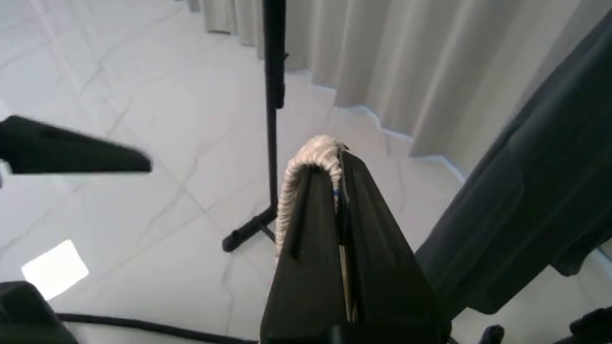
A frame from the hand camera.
How much distance separates the camera from the surface at (437, 188) (meters)? A rough figure will do.

Approx. 1.2 meters

the surface at (412, 157) further than 0.9 meters from cam
(yes/no)

Yes

Find the distance between the surface at (337, 55) and the camera. Give it in meters. A rough figure will do.

Approx. 1.4 meters

Between the surface at (337, 55) and the surface at (416, 28), what's the distance (meters)? A rough figure will do.

Approx. 0.4 meters

depth of the surface at (554, 329)
Give it in meters. A rough figure will do.

Approx. 0.9 meters

Of the surface at (345, 117) and the surface at (416, 28), which sits deeper in the scene?

The surface at (345, 117)

Estimate the distance from the camera to the surface at (257, 54). Give it in meters. A rough figure will do.

Approx. 1.7 meters

